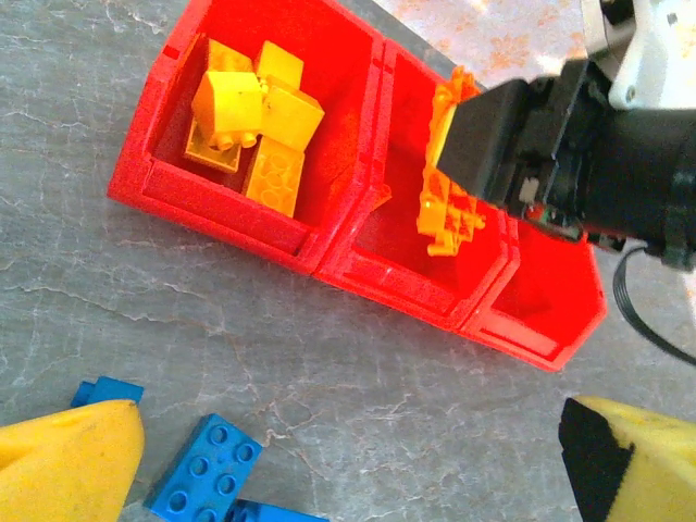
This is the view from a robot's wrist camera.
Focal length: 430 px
(1) What is the projected distance from the fingertips to the yellow bricks seen at column 256, row 121 along the approach direction? (Unit: m)
Solution: 0.199 meters
(2) Determine how far the end effector tips are from the blue bricks seen at column 208, row 471. (Unit: m)
Solution: 0.137 meters
(3) The yellow bricks seen at column 256, row 121 - right of the hand or not? (yes/no)
Solution: no
(4) How far does the hand need to go straight ahead to be even with the yellow-filled bin seen at column 153, row 183? (Unit: m)
Solution: 0.140 meters
(5) Alignment to the yellow-filled bin seen at column 153, row 183, two components please: lateral and vertical. (Unit: m)
Solution: 0.099 meters to the left and 0.014 meters up
